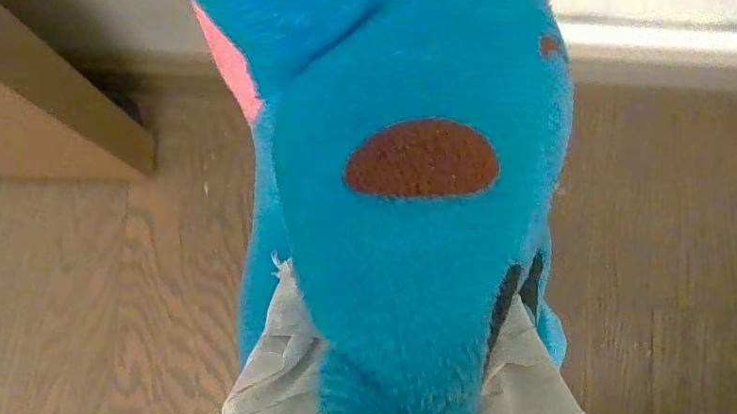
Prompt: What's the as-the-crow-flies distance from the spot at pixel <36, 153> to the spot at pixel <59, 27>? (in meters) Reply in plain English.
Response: The vector from the spot at pixel <36, 153> to the spot at pixel <59, 27> has a length of 0.106 meters.

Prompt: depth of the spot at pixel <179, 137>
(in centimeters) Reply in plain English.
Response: Looking through the camera, the spot at pixel <179, 137> is about 59.8 centimeters away.

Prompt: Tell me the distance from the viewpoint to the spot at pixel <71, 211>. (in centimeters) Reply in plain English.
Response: Seen from the camera, the spot at pixel <71, 211> lies at a depth of 58.2 centimeters.

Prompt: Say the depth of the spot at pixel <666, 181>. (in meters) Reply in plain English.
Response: The spot at pixel <666, 181> appears at a camera distance of 0.607 meters.

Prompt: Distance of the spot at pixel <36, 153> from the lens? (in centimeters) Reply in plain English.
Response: The spot at pixel <36, 153> sits 47.6 centimeters from the camera.

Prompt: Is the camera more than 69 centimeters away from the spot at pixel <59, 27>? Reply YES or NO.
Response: NO

